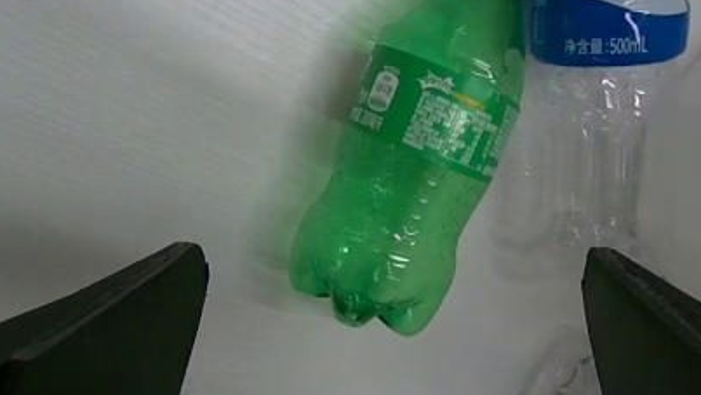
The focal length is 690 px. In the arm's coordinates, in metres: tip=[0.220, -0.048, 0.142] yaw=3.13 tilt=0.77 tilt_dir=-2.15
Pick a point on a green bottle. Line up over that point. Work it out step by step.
Green bottle: pixel (433, 115)
Spot straight below the gripper: (245, 148)
Gap right in the image ≈ 0.051 m
Gap up in the image ≈ 0.018 m
Image right, in the arm's axes = (cos(yaw), sin(yaw)) = (cos(3.13), sin(3.13)) = (-1.000, 0.012)
Image up, in the arm's axes = (-sin(yaw), cos(yaw)) = (-0.012, -1.000)
Move = gap right × image right + gap up × image up = 0.051 × (-1.000, 0.012) + 0.018 × (-0.012, -1.000) = (-0.051, -0.017) m
Goal = tip + move = (0.220, -0.048) + (-0.051, -0.017) = (0.169, -0.065) m
Distance to move = √((-0.051)² + (-0.017)²) = 0.054 m
Lined up before moving (within 0.02 m)? 0.054 ≥ 0.02, so no
